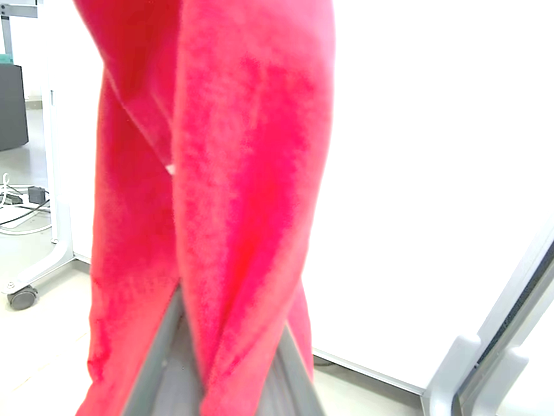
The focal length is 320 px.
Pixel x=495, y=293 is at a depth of 0.59 m.
